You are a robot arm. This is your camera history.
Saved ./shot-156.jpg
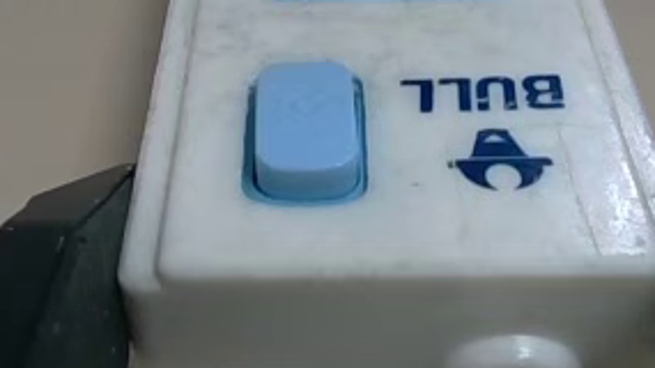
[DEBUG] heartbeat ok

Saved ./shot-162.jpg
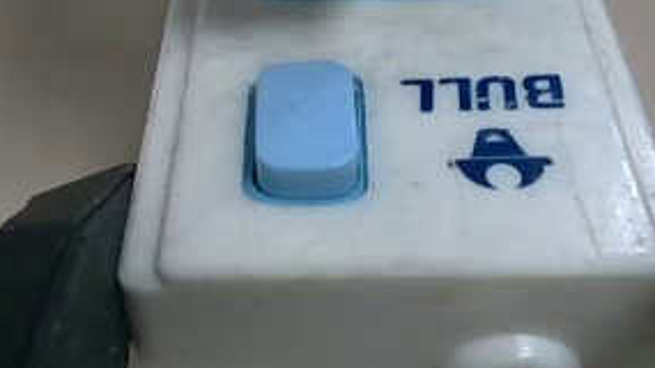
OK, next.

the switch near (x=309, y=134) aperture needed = 0.5 inches
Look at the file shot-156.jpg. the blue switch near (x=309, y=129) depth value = 3.6 inches
